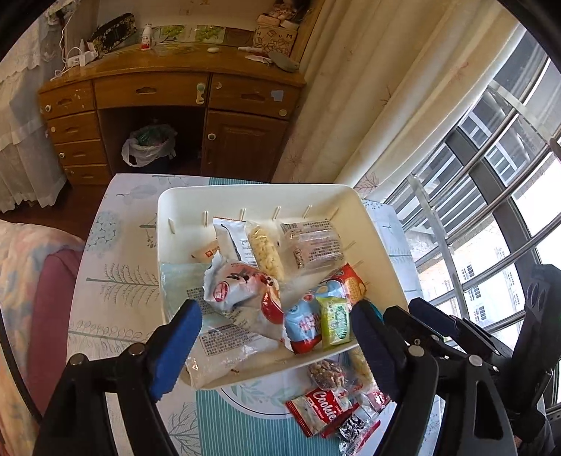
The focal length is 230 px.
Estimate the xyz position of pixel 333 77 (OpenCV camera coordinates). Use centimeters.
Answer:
(15.5, -43.7, 54.7)

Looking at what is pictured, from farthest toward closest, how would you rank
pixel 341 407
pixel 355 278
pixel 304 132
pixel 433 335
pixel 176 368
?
pixel 304 132 → pixel 355 278 → pixel 341 407 → pixel 433 335 → pixel 176 368

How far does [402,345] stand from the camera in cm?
7.4

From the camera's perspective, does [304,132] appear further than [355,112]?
Yes

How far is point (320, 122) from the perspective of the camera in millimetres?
596

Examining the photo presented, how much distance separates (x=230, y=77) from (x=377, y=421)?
3.310 feet

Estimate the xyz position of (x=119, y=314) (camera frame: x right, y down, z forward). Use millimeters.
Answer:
(-223, 117, 243)

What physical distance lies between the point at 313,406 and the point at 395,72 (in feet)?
1.804

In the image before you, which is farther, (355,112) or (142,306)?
(355,112)

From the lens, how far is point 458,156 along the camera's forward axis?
0.433 metres

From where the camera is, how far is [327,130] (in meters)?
0.522

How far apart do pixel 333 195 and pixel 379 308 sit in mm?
209

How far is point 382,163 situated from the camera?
426 mm

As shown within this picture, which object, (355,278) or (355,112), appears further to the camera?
(355,112)

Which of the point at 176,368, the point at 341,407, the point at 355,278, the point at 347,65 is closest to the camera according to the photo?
the point at 176,368

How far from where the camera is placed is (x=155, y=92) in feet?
2.149

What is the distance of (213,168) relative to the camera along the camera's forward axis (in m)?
1.035

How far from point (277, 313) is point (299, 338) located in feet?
0.315

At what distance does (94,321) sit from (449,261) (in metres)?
0.700

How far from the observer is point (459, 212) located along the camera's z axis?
425mm

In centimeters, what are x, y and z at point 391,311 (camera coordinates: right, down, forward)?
(8.7, 6.3, 15.5)

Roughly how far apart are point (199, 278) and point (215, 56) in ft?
3.030

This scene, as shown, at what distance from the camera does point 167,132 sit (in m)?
1.097
